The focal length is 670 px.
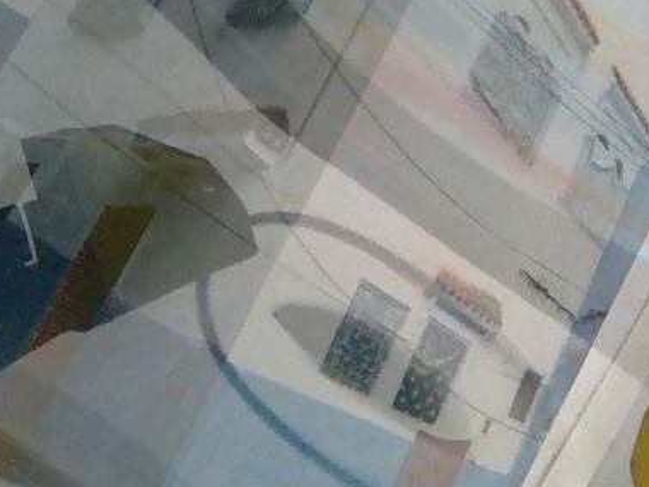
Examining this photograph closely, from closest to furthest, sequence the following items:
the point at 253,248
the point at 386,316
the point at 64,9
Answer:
the point at 64,9 < the point at 253,248 < the point at 386,316

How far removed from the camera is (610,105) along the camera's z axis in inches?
6.65

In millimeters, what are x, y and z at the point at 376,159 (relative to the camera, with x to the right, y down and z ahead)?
(10, -16, 127)

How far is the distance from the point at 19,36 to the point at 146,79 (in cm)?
1.8

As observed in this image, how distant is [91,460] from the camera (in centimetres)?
10.8

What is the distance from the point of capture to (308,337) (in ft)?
0.42

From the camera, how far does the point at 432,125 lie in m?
0.13

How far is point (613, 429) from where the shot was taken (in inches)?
8.48

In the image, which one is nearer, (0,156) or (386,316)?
(0,156)

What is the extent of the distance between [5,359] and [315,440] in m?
0.07

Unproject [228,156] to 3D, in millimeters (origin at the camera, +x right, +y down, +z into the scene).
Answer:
(-16, -14, 107)

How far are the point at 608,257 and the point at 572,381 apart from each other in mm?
36

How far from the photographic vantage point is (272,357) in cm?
12.5

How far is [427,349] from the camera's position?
0.496ft

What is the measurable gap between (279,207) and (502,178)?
0.06m

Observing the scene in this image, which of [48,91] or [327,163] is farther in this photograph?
[327,163]

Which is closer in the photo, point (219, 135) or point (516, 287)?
point (219, 135)

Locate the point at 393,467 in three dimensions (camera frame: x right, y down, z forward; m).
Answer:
(0.015, 0.050, 0.155)

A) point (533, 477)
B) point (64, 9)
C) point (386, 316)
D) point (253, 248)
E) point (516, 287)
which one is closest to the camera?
point (64, 9)

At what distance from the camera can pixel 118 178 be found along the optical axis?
0.318 feet

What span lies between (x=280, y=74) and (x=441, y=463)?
10.4cm

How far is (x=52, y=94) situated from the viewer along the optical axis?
88 mm

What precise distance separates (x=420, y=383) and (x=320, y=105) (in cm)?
7.0
